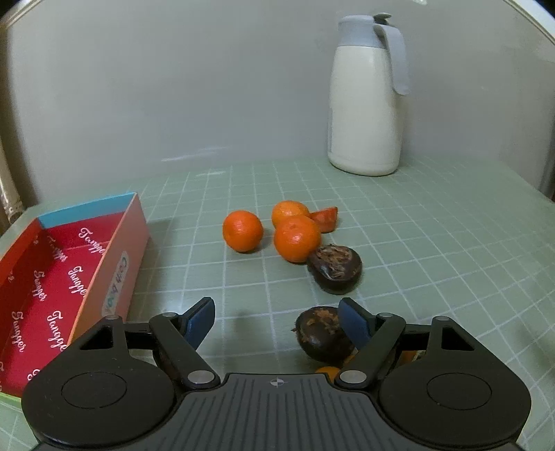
point (189, 173)–the cream jug near (364, 104) distance (centimetres) ... 31.1
true distance the red-orange wedge near (326, 219) to the open red box near (114, 243) (centimetres) ... 20.2
the cream jug near (364, 104) compared to the dark brown fruit near (321, 335), nearer ... dark brown fruit
distance camera to the open red box near (114, 243) (centimetres) ... 18.3
measured depth of the red-orange wedge near (326, 219) (centimetres) ... 26.4
camera range to the green gridded tablecloth near (416, 243) (centimetres) ... 25.1
distant one of point (59, 218), point (349, 192) ... point (349, 192)
